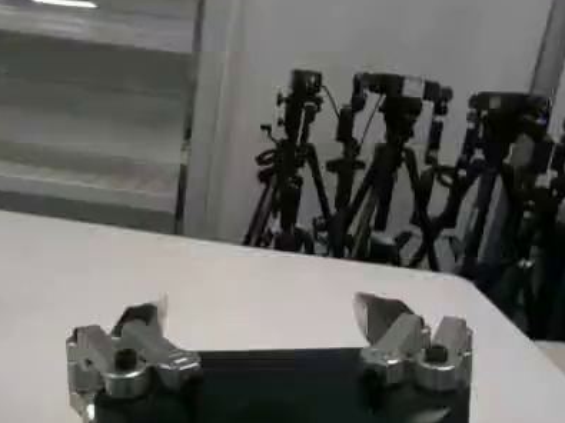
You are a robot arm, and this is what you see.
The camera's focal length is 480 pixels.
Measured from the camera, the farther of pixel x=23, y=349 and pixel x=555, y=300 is pixel x=555, y=300.
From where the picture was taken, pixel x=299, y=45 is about 1.54 metres away.
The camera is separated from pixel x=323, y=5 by 1.52 metres.
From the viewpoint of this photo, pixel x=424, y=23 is 1.56 metres away.
